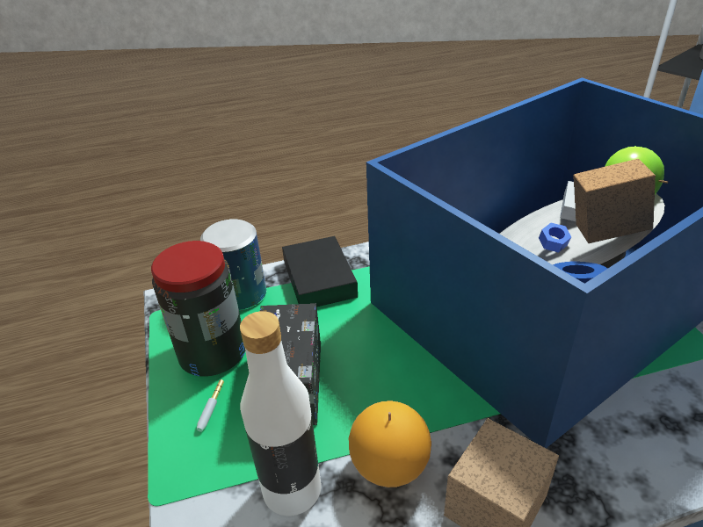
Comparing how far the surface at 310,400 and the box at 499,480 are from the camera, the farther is the surface at 310,400.
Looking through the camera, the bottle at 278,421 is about 47.1 centimeters away.
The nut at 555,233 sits 73.3 centimeters from the camera.
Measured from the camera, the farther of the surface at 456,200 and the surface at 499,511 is the surface at 456,200.
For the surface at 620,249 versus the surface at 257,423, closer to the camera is the surface at 257,423.
